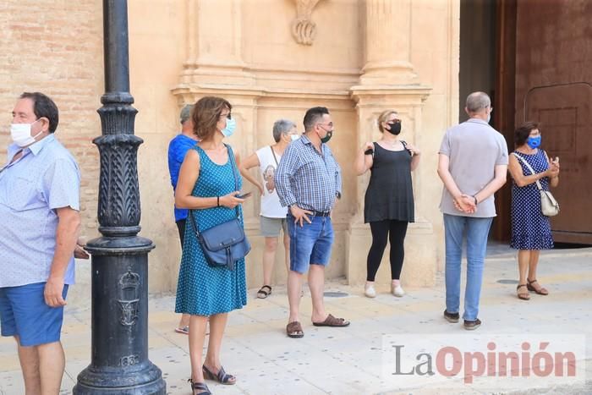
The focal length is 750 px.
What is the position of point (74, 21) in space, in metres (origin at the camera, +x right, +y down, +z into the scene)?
(-2.26, -1.79, 7.68)

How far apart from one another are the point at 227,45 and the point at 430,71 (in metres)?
2.57

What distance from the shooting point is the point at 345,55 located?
934 cm

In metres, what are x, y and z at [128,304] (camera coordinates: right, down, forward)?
(-0.96, 0.61, 4.31)

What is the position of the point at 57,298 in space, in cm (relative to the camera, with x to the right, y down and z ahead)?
(-130, 55, 411)

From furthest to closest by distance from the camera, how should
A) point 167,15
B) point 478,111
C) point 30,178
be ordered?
point 167,15, point 478,111, point 30,178

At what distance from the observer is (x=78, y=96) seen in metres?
7.73

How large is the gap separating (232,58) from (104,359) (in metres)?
4.86

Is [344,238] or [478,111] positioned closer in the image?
[478,111]

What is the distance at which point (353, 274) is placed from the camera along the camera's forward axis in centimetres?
874

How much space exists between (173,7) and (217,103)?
3.70 meters

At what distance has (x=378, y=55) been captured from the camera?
8.92 metres

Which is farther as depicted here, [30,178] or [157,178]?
[157,178]

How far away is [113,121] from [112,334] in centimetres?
122

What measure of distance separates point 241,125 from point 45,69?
7.09ft

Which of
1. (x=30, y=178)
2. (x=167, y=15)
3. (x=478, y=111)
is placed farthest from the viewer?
(x=167, y=15)

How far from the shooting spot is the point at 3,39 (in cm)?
732

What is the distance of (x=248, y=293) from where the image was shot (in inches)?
327

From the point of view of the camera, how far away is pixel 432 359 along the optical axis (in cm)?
575

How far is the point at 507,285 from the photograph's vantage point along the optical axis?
8.88 metres

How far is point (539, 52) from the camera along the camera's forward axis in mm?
12844

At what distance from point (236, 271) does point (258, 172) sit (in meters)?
3.61

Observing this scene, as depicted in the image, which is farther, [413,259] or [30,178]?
[413,259]
